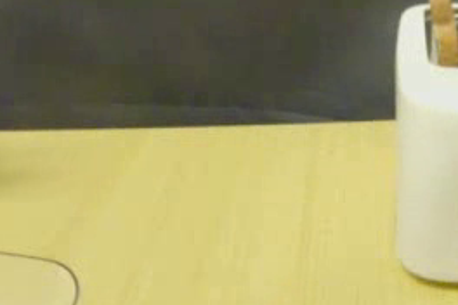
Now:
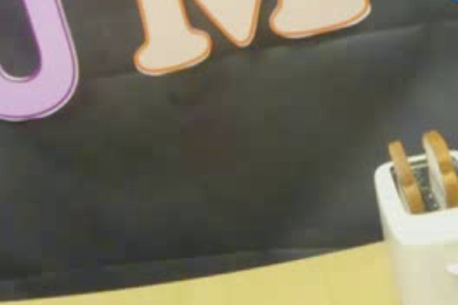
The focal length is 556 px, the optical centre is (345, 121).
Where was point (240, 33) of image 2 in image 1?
out of view
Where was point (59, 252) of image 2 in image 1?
[23, 88]
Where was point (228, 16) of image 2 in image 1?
out of view
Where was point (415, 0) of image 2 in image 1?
out of view
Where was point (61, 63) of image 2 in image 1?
out of view
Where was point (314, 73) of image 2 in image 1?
out of view
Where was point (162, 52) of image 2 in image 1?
out of view
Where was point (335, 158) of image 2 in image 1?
out of view
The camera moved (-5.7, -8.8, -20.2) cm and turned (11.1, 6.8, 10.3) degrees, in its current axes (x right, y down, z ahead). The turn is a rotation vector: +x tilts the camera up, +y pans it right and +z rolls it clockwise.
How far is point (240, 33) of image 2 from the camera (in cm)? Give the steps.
Match in image 1: out of view, so can't triangulate
Depth by eye: about 81.2 cm
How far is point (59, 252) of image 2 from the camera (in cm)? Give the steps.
Match in image 1: (23, 88)
Lens distortion: too large to triangulate
Depth by eye: about 87.3 cm
